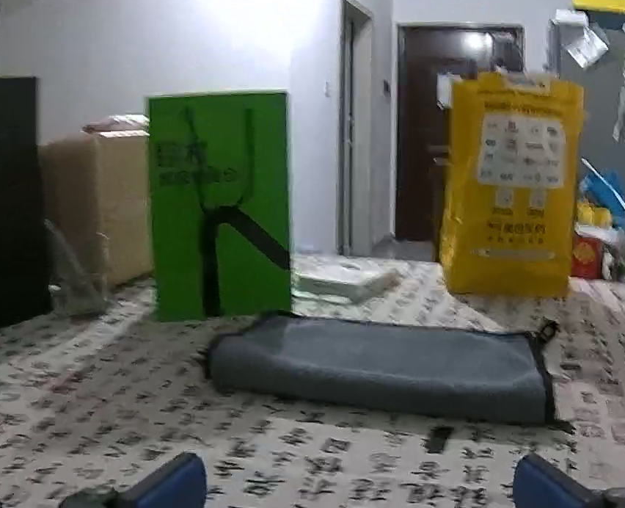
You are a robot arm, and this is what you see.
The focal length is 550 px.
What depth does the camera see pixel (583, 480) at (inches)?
about 11.6 in

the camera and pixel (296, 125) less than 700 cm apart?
yep

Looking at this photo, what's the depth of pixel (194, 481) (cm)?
about 12.5 cm

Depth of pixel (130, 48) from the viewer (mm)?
about 3318 mm

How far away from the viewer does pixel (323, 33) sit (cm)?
about 341.6 cm

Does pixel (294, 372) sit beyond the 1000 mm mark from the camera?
nope

